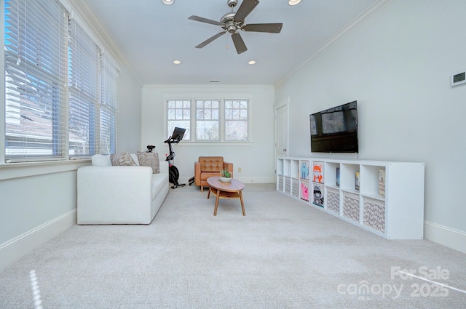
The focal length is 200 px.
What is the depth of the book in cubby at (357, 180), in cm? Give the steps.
Edge pixels: (357, 171), (357, 190)
Real span ≈ 24.9 cm
Span in the image = 190 - 171 = 19 px
Depth = focal length · real span / span in the image = 200 · 24.9 / 19 = 262.1 cm
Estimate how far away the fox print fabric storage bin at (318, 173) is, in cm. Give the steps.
Edge pixels: (318, 161), (318, 183)
Real span ≈ 34.7 cm
Span in the image = 183 - 161 = 22 px
Depth = focal length · real span / span in the image = 200 · 34.7 / 22 = 315.5 cm
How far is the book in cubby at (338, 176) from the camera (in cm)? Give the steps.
Edge pixels: (337, 167), (337, 186)
Real span ≈ 29.9 cm
Span in the image = 186 - 167 = 19 px
Depth = focal length · real span / span in the image = 200 · 29.9 / 19 = 314.7 cm
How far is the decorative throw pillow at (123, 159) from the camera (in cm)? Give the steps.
Edge pixels: (110, 160), (135, 161)
Real span ≈ 35.3 cm
Span in the image = √((135 - 110)² + (161 - 160)²) = 25 px
Depth = focal length · real span / span in the image = 200 · 35.3 / 25 = 282.4 cm
